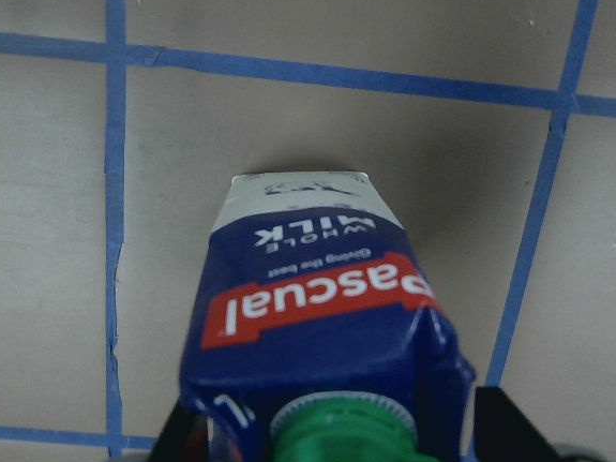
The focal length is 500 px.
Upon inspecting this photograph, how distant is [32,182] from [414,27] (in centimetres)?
21.9

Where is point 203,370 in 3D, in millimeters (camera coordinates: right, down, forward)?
(-22, 29, 104)

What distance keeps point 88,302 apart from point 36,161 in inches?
3.39

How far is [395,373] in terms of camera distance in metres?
0.103

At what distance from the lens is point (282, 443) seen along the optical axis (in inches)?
3.96

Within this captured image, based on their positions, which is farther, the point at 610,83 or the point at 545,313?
the point at 545,313

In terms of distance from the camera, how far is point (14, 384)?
308 mm

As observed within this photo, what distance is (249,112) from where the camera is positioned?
261mm

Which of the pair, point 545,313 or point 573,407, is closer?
point 545,313

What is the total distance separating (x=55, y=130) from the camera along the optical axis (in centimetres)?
26.0

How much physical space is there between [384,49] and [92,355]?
24.6cm

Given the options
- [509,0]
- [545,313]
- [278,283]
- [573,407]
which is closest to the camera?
[278,283]

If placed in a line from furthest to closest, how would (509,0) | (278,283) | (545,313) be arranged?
(545,313), (509,0), (278,283)

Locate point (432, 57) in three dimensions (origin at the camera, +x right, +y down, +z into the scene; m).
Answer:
(0.064, -0.090, 0.255)

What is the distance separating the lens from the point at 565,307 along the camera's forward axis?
304 mm

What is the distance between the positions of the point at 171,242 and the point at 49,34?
0.123 metres

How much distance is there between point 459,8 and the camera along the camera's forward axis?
248 mm

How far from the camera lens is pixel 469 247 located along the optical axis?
0.289 meters

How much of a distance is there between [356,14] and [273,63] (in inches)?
1.89

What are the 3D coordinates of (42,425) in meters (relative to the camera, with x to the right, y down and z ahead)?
(-0.171, 0.125, 0.318)

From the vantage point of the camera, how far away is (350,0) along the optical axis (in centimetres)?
24.5

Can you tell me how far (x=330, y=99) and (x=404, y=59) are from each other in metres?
0.043

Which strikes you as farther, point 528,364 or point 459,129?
point 528,364
